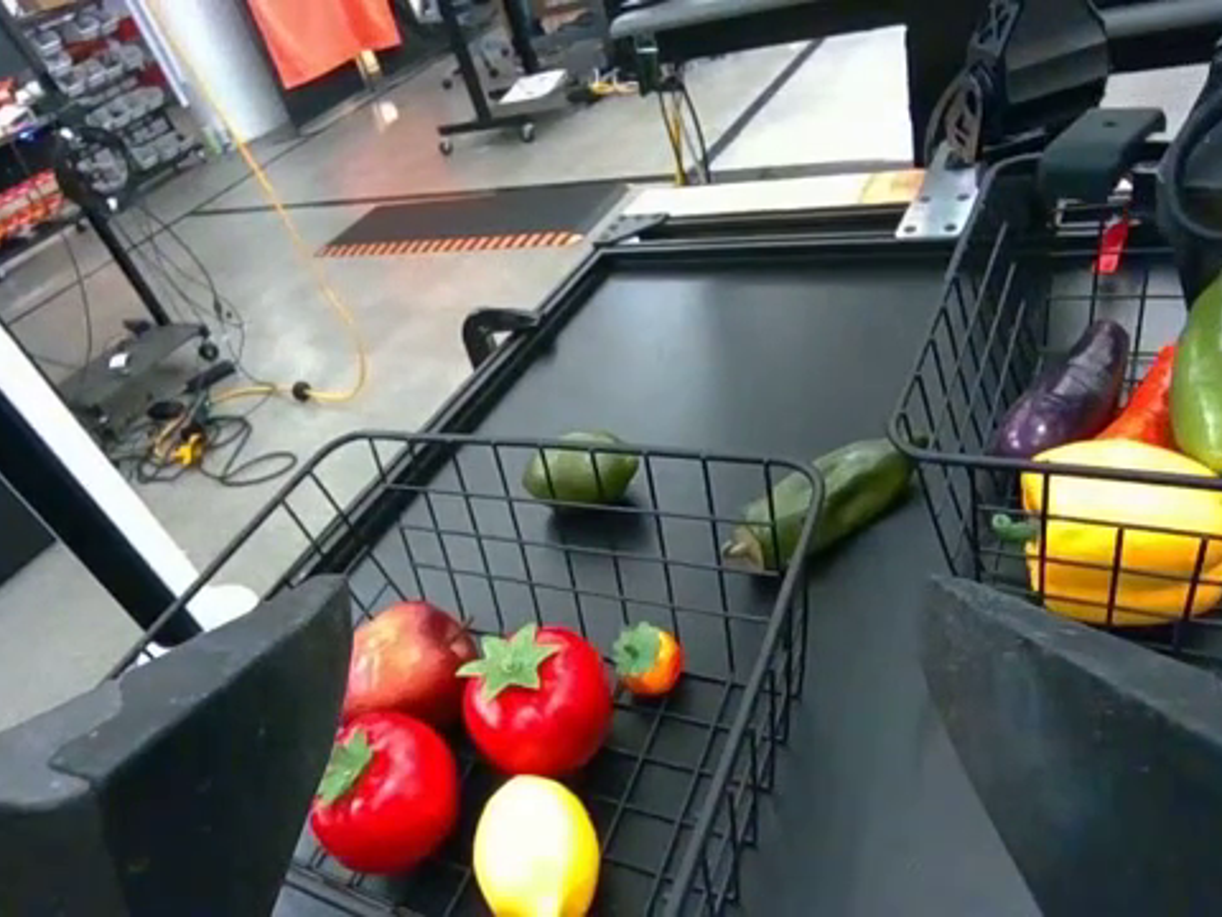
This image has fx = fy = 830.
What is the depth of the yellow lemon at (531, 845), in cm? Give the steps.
Real span ~ 5.2 cm
Opposite edges: (472, 845), (599, 845)
Span in pixels = 599 - 472 = 127 px
Depth = focal length * real span / span in pixels = 830 * 5.2 / 127 = 34.0 cm
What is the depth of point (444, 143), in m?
4.619
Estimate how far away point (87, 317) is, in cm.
390.0
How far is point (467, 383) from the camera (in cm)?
70.9
